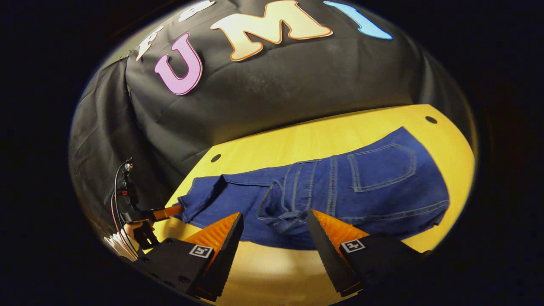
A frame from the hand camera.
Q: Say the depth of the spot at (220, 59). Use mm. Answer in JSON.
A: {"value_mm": 337}
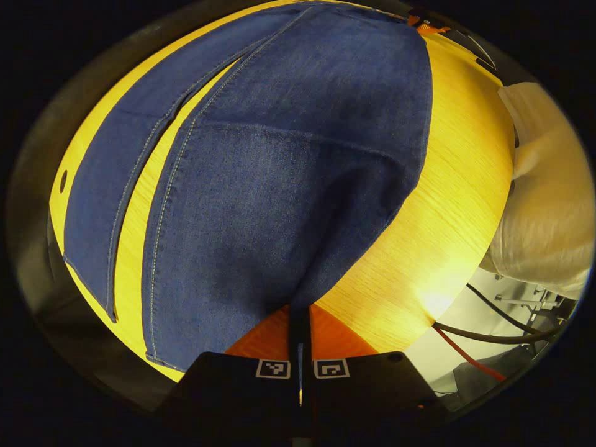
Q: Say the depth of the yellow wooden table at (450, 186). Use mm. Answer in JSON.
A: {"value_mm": 114}
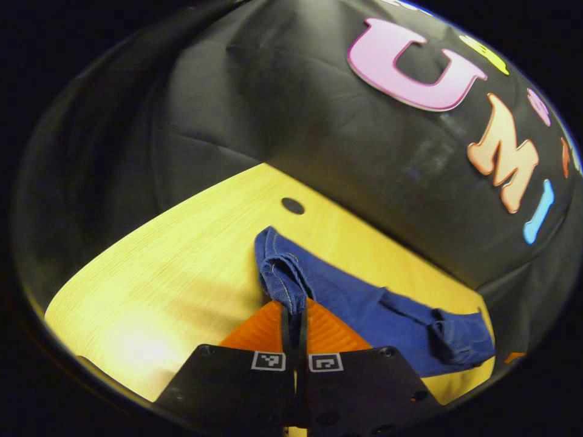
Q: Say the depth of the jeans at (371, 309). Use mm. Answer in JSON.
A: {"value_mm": 210}
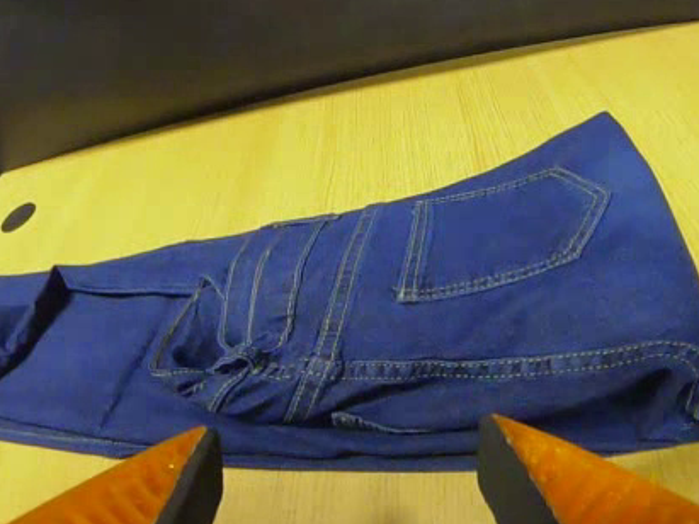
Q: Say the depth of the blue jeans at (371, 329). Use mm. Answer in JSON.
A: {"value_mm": 292}
